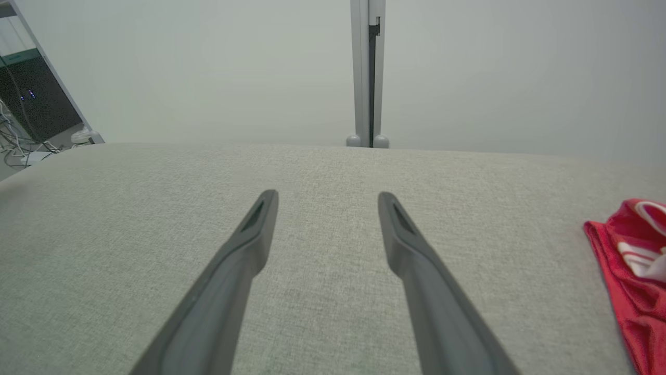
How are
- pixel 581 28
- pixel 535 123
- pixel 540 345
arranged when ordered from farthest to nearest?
1. pixel 535 123
2. pixel 581 28
3. pixel 540 345

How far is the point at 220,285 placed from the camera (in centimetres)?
6.4

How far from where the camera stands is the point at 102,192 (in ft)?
1.050

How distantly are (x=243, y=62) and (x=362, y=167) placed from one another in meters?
0.482

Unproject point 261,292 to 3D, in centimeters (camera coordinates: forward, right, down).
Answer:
(18.6, -5.1, 7.9)

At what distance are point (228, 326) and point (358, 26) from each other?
586mm

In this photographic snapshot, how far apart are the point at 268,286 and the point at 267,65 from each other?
1.859ft

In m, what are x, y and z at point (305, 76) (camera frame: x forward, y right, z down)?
(0.604, -0.061, -0.256)

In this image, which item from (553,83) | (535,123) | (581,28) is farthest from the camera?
(535,123)

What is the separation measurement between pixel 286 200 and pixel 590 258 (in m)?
0.264

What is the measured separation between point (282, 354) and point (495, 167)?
30.1cm

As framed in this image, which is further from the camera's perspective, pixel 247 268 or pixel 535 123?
pixel 535 123

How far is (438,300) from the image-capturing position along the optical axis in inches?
2.46

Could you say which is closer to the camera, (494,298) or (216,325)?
(216,325)

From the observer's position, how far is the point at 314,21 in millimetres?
530

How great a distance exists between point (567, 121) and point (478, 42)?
0.843ft

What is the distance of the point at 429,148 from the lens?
24.91 inches

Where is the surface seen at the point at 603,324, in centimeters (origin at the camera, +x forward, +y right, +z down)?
(14.8, 17.1, 8.8)

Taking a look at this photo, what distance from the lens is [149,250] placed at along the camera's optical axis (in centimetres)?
23.0

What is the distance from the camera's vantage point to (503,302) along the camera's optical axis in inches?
6.55

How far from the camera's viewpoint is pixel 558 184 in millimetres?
266

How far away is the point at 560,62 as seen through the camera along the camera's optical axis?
0.458 m

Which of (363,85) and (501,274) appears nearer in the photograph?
(501,274)
